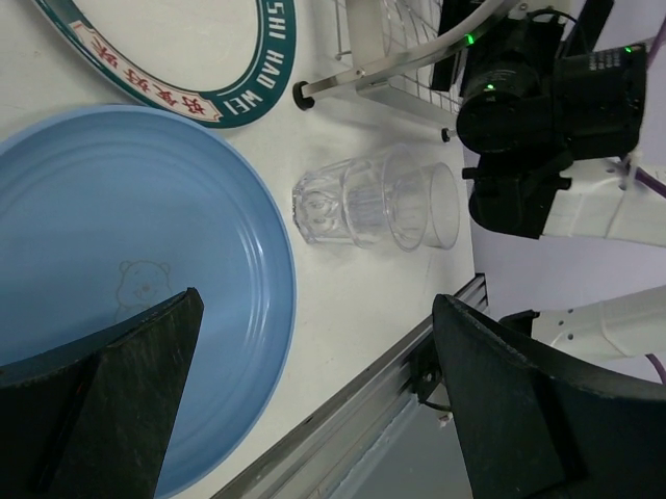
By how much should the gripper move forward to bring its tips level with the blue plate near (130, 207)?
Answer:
7.4 cm
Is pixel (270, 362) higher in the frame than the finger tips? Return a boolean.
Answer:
false
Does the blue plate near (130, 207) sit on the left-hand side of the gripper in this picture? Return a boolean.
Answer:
true
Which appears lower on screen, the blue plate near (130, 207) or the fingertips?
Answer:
the fingertips
